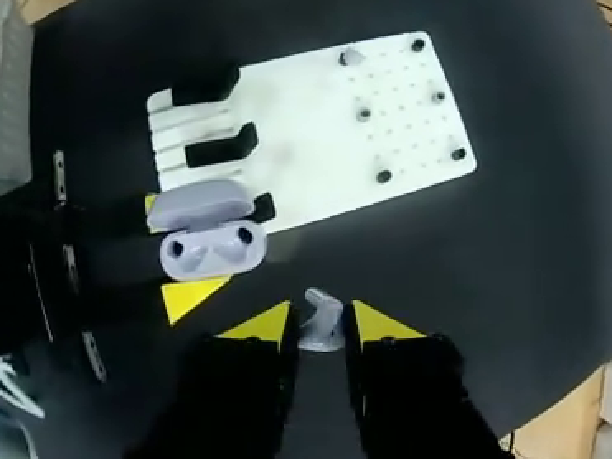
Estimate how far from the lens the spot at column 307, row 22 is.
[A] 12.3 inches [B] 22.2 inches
[A] 12.3 inches

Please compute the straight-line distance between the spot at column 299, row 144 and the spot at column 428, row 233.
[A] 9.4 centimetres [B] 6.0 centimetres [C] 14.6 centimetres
[C] 14.6 centimetres

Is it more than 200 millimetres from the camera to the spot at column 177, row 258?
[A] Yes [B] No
[B] No

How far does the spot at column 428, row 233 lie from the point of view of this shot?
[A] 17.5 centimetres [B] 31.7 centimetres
[B] 31.7 centimetres

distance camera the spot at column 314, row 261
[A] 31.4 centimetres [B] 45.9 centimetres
[A] 31.4 centimetres

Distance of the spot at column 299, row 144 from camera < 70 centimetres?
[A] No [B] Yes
[B] Yes

